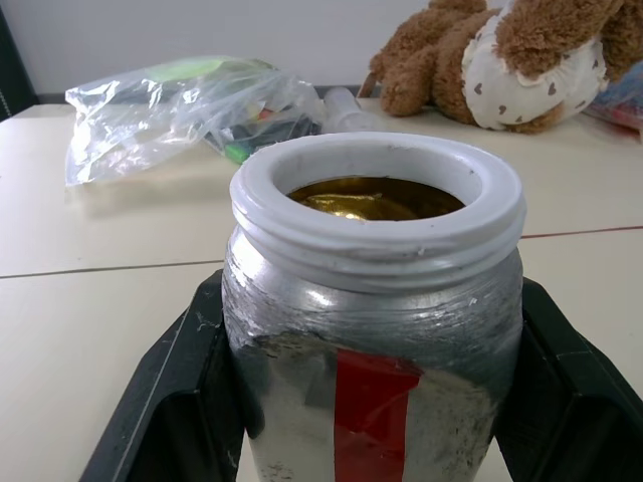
depth of point (345, 212)
In centimetres, please. Round it. I'd say 7 cm.
How far from the camera would you say point (405, 414) is? In centimetres, please. Round it. That's 6 cm.
For this image, determine the depth of point (528, 360). In centimetres, please. Round it. Its depth is about 6 cm.
Which one is more distant from the lens: point (343, 147) or point (124, 227)? It's point (124, 227).
Is point (461, 123) more in the foreground than point (274, 287)? Reply YES or NO. NO
